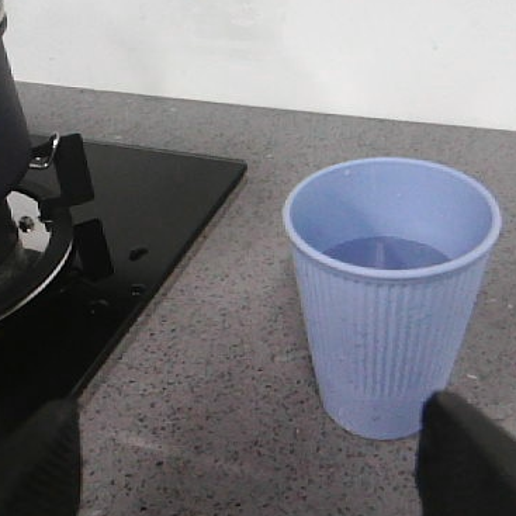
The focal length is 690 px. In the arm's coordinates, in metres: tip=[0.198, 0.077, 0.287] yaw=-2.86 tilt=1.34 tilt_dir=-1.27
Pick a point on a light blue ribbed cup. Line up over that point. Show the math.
Light blue ribbed cup: at (392, 294)
Spot straight below the gripper: below the image
Error right in the image ≈ 0.044 m
Error up in the image ≈ 0.114 m
Image right, in the arm's axes = (cos(yaw), sin(yaw)) = (cos(-2.86), sin(-2.86)) = (-0.961, -0.278)
Image up, in the arm's axes = (-sin(yaw), cos(yaw)) = (0.278, -0.961)
Move = error right · image right + error up · image up = 0.044 · (-0.961, -0.278) + 0.114 · (0.278, -0.961) = (-0.011, -0.122) m
New position = tip + move = (0.198, 0.077) + (-0.011, -0.122) = (0.187, -0.045) m
Distance to move = √((-0.011)² + (-0.122)²) = 0.122 m
Lined up before moving (within 0.02 m)? 0.122 ≥ 0.02, so no
